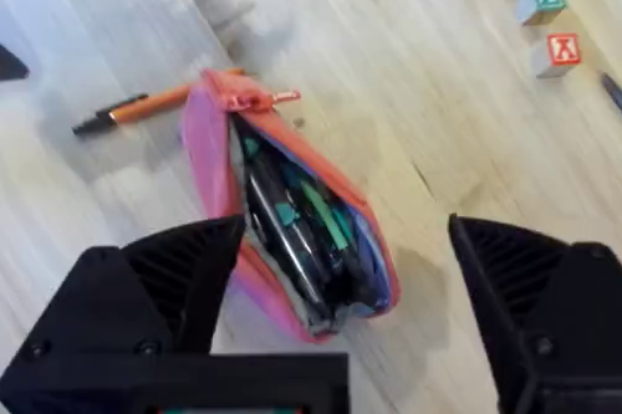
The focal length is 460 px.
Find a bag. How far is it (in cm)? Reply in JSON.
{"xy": [316, 276], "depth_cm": 35.7}
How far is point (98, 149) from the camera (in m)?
0.379
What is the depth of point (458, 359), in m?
0.393
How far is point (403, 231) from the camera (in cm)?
40.3
